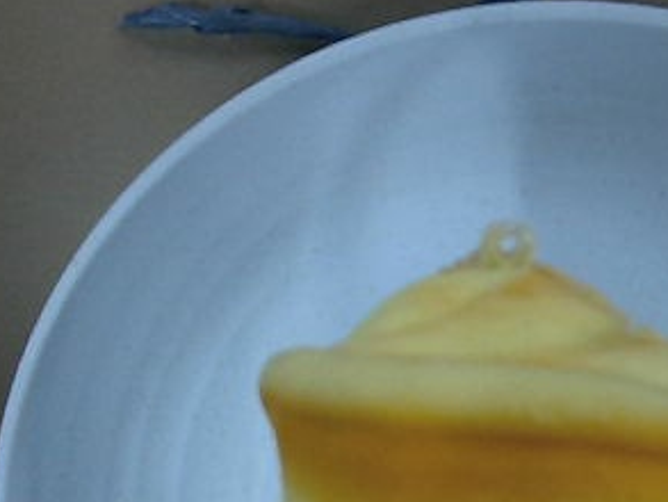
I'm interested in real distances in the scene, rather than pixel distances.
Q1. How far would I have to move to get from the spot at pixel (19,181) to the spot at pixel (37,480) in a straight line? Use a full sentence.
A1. Between the spot at pixel (19,181) and the spot at pixel (37,480), the distance is 0.059m.

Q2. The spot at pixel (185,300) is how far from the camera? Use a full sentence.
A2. The z-distance from the camera to the spot at pixel (185,300) is 0.199m.

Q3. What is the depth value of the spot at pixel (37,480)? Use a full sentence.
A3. Relative to the camera, the spot at pixel (37,480) sits at a depth of 0.194m.

